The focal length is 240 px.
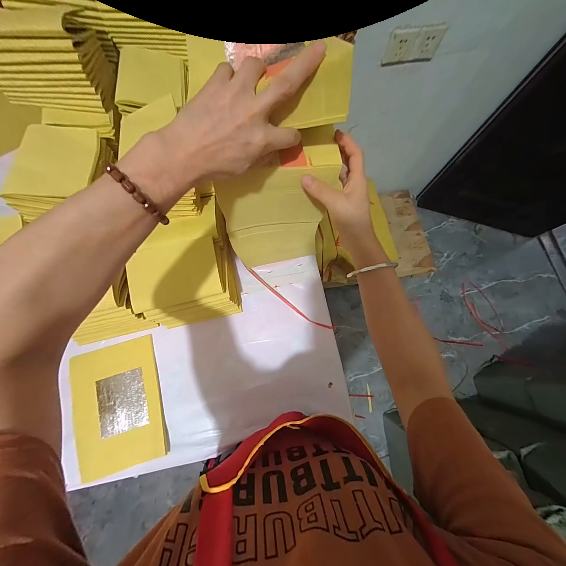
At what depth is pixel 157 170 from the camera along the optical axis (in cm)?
19.4

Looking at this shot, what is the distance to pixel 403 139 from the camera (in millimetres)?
1265

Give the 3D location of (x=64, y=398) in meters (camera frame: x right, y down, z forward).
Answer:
(-0.427, 0.226, 0.466)

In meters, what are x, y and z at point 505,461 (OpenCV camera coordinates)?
(0.719, 0.577, 0.770)

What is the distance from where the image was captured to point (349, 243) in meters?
0.292

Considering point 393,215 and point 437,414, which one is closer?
point 437,414

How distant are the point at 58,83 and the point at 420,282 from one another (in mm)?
1706

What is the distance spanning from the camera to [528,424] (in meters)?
1.016

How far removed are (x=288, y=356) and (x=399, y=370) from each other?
242 mm

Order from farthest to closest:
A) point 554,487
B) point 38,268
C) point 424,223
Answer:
point 424,223 → point 554,487 → point 38,268

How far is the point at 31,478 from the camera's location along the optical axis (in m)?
0.131

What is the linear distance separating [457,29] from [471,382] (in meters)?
1.645

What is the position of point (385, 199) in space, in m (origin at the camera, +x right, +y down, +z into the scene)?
(0.648, -0.526, 1.498)

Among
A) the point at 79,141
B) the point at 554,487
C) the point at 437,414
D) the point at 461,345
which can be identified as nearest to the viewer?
the point at 437,414

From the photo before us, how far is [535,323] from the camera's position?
150.4cm

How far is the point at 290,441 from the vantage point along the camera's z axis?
290 mm

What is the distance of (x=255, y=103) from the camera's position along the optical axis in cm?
20.3

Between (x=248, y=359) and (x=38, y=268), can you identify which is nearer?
(x=38, y=268)

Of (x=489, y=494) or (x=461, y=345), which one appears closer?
(x=489, y=494)

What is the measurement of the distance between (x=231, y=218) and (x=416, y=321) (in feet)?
0.947

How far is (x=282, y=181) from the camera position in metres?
0.294

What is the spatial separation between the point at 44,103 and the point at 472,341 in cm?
203.0

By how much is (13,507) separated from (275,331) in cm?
40.3
